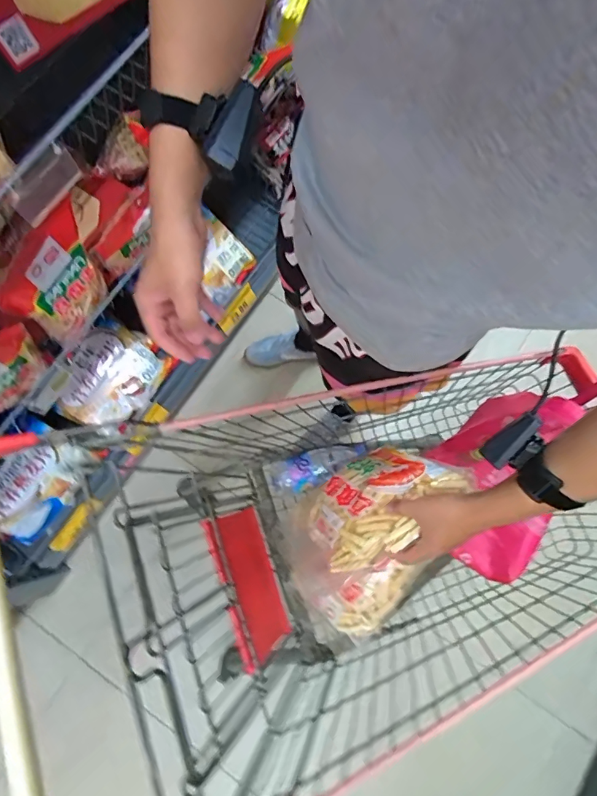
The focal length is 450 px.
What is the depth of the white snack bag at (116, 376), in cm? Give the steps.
Edge pixels: (67, 375), (164, 375)
Actual span ≈ 25.3 cm
Span in pixels = 164 − 67 = 97 px
Distance = focal length × actual span ÷ span in pixels = 450 × 25.3 ÷ 97 = 117.4 cm
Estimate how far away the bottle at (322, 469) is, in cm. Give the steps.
Edge pixels: (270, 484), (368, 448)
Actual span ≈ 21.6 cm
Span in pixels = √((368 − 270)² + (484 − 448)²) = 104 px
Distance = focal length × actual span ÷ span in pixels = 450 × 21.6 ÷ 104 = 93.5 cm
